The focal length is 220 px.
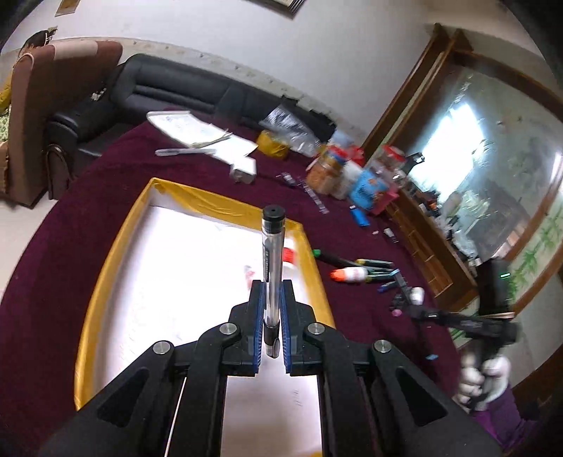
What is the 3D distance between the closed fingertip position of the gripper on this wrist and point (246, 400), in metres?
0.118

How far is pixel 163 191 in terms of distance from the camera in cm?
24.9

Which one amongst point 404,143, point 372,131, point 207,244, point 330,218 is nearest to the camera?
point 207,244

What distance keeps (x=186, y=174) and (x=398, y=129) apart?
1.676 m

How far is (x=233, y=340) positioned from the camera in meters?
0.070

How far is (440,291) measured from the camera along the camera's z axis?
34.22 inches

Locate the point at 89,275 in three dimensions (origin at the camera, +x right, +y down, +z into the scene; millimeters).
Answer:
(-173, 43, 151)

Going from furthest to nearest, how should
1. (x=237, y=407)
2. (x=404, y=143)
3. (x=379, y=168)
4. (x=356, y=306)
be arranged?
(x=404, y=143), (x=379, y=168), (x=356, y=306), (x=237, y=407)

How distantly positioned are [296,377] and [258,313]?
15.9 centimetres

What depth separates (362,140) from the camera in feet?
6.043

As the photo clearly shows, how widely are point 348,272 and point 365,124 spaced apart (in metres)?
1.917

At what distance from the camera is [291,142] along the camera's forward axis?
128.1 cm

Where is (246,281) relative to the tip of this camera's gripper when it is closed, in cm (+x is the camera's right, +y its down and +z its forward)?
(-2.8, 2.3, 11.8)

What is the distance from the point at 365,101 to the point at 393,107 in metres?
0.269

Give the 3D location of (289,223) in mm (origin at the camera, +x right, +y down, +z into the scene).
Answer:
(27, -11, 319)

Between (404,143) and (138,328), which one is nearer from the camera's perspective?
(138,328)

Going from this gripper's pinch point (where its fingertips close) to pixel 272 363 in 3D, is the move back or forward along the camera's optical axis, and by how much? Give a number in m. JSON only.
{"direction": "forward", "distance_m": 0.057}

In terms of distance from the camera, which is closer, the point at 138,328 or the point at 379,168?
the point at 138,328

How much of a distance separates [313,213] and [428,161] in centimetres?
140.0

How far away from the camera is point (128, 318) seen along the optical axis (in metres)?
0.151

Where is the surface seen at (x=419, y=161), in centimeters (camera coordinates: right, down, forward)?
(105.6, -49.5, 121.2)

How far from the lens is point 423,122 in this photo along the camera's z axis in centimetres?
123.1

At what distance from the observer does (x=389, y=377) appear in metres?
0.045

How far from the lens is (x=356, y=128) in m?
1.757

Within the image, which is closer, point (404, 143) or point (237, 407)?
point (237, 407)

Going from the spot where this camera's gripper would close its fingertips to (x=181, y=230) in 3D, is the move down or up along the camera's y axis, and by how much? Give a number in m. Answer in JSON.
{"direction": "up", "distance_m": 0.036}

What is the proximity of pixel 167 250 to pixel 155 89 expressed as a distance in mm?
1410
